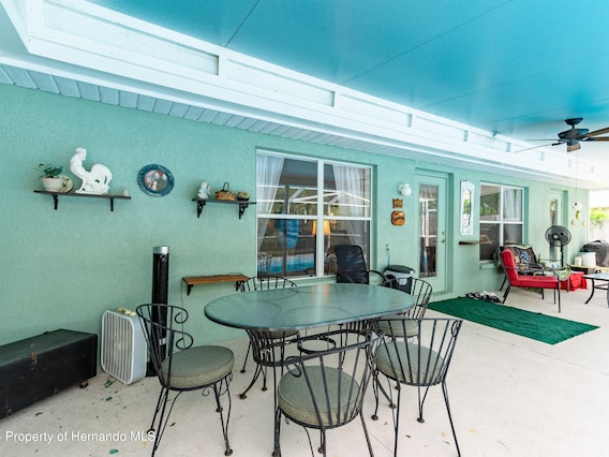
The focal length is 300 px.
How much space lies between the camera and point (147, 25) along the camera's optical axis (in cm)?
235

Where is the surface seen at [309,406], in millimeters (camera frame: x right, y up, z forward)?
(24, -864, 1465)

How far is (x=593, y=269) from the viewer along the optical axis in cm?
691

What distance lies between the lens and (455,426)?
2002mm

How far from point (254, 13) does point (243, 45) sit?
0.47 metres

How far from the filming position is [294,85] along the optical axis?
10.1ft

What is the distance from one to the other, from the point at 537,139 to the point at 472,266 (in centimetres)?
246

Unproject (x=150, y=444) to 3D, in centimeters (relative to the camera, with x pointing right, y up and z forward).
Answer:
(-93, -131, 183)

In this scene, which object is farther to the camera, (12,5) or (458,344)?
(458,344)

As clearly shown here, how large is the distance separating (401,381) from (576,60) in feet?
10.4

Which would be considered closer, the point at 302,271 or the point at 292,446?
the point at 292,446

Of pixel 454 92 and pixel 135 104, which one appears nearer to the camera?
pixel 135 104

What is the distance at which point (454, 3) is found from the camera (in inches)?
78.5

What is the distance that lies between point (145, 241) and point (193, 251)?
47cm

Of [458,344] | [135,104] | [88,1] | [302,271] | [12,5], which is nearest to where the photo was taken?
[12,5]

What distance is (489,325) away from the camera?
400 centimetres

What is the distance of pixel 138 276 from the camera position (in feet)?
9.62

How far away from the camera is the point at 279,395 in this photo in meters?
1.59

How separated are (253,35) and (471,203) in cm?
490

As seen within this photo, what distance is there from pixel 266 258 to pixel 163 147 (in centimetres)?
170

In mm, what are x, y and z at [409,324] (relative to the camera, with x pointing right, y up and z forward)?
(931, -854, 2676)

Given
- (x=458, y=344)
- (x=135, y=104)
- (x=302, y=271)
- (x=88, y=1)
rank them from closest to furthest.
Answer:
1. (x=88, y=1)
2. (x=135, y=104)
3. (x=458, y=344)
4. (x=302, y=271)

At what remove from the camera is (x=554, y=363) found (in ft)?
9.61
